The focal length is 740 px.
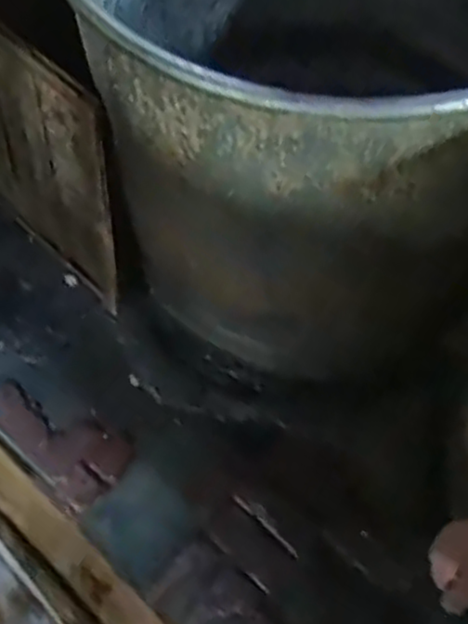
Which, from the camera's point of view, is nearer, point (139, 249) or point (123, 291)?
point (139, 249)

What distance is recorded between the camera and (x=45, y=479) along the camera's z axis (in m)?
1.49

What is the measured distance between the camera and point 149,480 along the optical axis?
4.854 feet

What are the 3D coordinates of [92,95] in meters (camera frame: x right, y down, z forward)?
(-0.216, -0.330, 1.104)

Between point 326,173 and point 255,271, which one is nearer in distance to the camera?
point 326,173

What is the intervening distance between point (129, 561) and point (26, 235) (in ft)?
2.38

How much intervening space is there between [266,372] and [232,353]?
8.3cm

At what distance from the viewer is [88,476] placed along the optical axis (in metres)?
1.49

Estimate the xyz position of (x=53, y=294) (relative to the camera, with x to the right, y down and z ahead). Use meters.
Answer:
(-0.394, -0.040, 1.632)

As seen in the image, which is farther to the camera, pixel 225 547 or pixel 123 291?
pixel 123 291

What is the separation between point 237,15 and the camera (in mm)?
1678

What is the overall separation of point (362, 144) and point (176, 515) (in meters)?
0.88

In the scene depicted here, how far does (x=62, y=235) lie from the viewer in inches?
62.37

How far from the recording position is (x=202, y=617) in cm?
136.8

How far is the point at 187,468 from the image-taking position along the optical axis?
1.46 metres

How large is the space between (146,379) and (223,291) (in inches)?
13.41

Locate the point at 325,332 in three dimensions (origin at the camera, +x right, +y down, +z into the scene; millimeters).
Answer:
(167, 36, 1368)

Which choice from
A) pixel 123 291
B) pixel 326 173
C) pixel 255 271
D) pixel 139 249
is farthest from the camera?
pixel 123 291

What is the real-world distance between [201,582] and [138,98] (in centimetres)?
88.8

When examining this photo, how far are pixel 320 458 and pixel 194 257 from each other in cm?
53.0

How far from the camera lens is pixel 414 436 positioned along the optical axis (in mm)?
1474

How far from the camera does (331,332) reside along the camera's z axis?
1365 mm

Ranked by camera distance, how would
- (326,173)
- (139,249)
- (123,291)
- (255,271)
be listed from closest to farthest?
(326,173)
(255,271)
(139,249)
(123,291)
